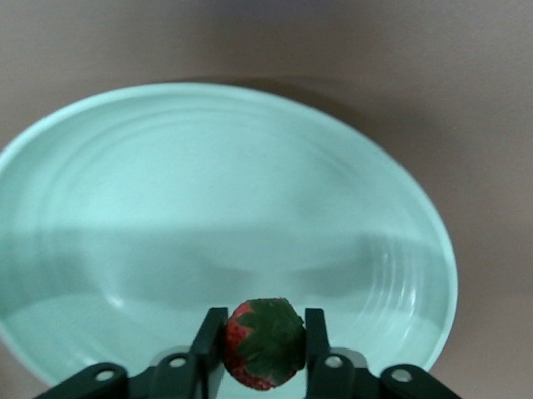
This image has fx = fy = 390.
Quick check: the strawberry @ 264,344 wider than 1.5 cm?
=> yes
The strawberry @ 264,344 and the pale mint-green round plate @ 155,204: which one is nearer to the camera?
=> Looking at the strawberry @ 264,344 and the pale mint-green round plate @ 155,204, the camera sits closer to the strawberry.
